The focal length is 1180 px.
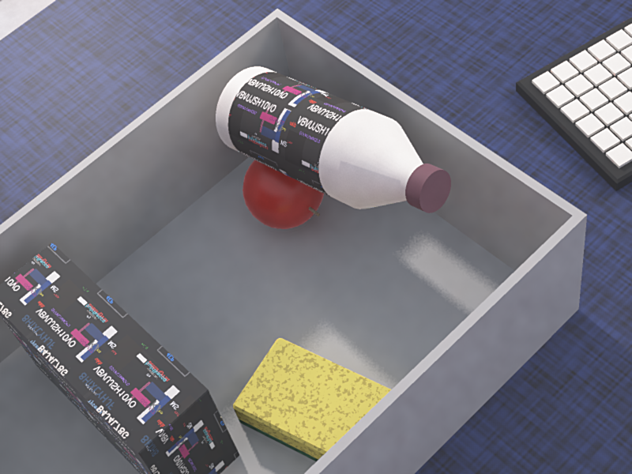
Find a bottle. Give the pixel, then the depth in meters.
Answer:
(326, 142), 0.791 meters

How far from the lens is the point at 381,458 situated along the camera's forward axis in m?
0.745

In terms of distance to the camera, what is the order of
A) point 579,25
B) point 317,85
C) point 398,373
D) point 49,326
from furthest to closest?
point 579,25, point 317,85, point 398,373, point 49,326

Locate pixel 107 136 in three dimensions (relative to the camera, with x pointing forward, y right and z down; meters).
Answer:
(1.020, -0.181, -0.087)

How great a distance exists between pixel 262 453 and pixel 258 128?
0.230 metres

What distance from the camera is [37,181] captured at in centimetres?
100.2

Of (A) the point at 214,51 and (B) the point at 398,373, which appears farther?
(A) the point at 214,51

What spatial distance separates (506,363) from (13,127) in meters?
0.495

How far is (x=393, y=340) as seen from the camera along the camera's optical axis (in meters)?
0.864

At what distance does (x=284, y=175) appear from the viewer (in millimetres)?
886

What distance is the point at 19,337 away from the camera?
2.735 ft

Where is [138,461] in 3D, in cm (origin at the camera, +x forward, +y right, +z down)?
(77.0, -11.6, 14.7)

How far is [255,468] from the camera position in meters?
0.822

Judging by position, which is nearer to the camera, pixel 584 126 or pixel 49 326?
pixel 49 326

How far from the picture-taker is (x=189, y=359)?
2.882 ft

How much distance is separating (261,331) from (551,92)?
0.309 metres

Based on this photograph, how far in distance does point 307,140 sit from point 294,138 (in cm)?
1.3

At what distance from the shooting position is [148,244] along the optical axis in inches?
37.17
